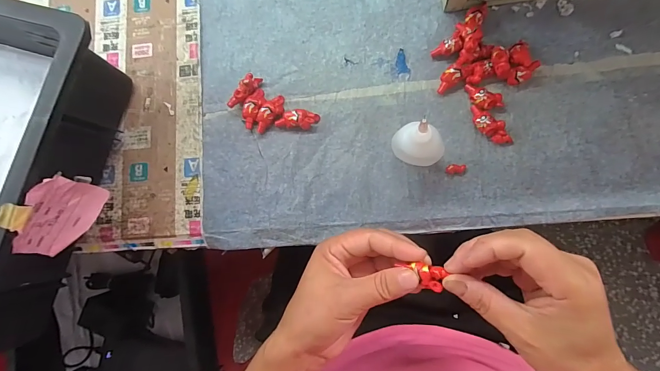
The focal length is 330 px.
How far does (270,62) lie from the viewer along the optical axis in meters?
0.351

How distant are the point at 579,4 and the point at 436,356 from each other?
0.377 m

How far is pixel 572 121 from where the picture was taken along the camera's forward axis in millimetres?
299

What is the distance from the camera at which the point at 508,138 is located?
0.302 meters

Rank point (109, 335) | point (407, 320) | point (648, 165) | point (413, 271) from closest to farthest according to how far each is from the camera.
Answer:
1. point (413, 271)
2. point (648, 165)
3. point (407, 320)
4. point (109, 335)

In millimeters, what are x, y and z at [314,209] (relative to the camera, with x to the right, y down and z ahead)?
(-15, 23, 327)

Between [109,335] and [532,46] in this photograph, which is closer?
[532,46]

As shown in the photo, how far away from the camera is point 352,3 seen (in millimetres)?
343

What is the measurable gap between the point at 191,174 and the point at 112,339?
0.434m

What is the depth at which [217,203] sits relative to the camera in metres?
0.341

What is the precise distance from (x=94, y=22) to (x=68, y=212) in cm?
22.4

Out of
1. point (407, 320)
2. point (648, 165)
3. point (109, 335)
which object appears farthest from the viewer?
point (109, 335)

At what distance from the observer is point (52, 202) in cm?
29.7

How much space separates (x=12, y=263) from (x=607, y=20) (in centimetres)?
56.7

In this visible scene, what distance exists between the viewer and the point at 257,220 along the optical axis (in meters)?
0.334

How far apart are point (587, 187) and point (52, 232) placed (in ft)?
1.567

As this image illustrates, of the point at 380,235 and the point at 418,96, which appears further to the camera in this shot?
the point at 418,96

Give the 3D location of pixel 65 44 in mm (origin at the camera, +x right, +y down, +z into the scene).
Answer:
(-211, -113, 275)

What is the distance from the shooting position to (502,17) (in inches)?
12.61

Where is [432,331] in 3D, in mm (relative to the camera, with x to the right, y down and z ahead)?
(118, 167, 384)

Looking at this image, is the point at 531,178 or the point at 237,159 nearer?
the point at 531,178

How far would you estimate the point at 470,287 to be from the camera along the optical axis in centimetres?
22.9

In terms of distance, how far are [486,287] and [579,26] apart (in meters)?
0.273
